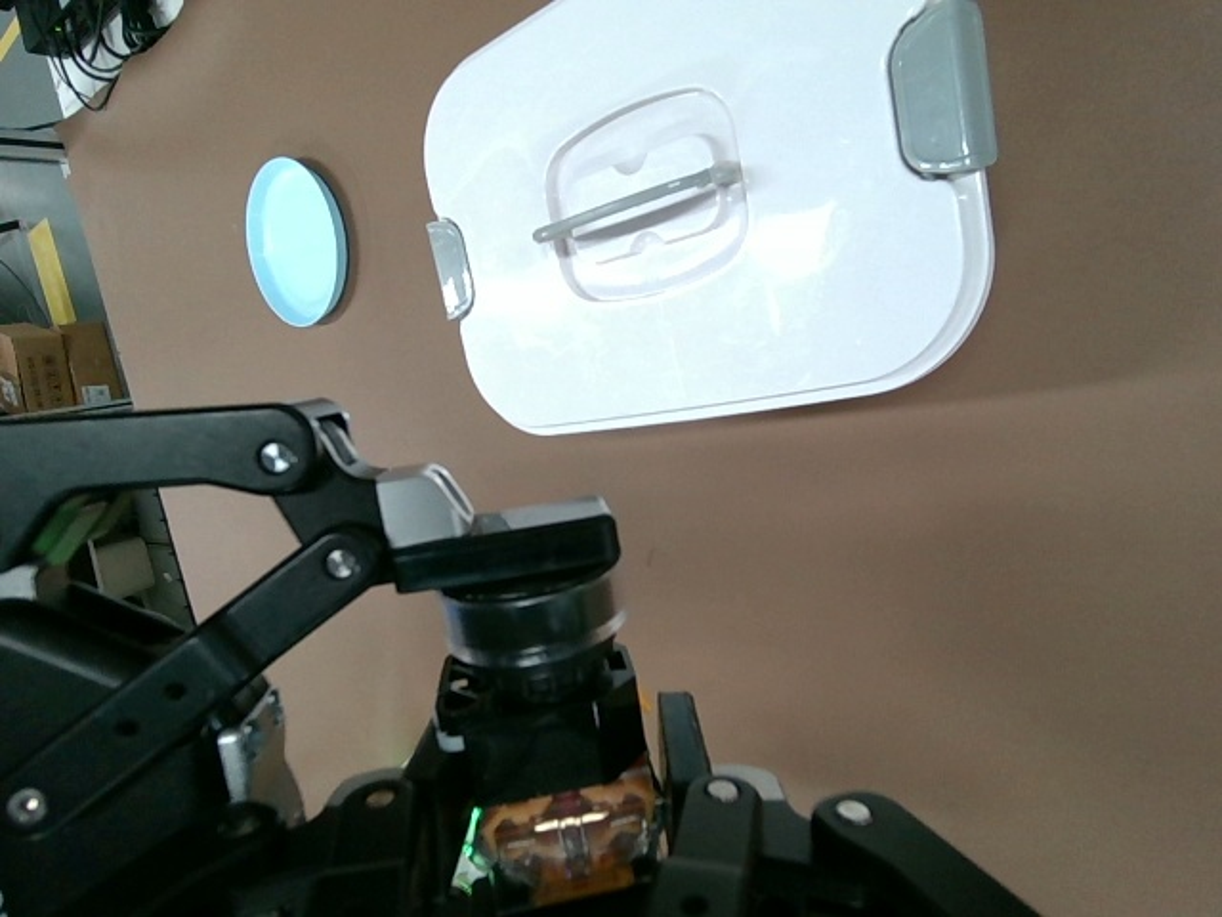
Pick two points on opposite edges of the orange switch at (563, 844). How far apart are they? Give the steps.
True size ≈ 3.2 cm
Opposite edges: (487, 866), (658, 819)
Size in the image = sqrt((658 - 487)^2 + (866 - 819)^2) = 177 px
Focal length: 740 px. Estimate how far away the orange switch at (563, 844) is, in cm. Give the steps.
Depth = focal length * true size / size in the image = 740 * 3.2 / 177 = 13.4 cm
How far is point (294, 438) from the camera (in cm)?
11.3
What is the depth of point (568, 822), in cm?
13.3
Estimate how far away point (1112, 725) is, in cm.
46.1
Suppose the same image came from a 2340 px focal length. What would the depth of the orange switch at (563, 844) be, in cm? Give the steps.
Depth = focal length * true size / size in the image = 2340 * 3.2 / 177 = 42.3 cm
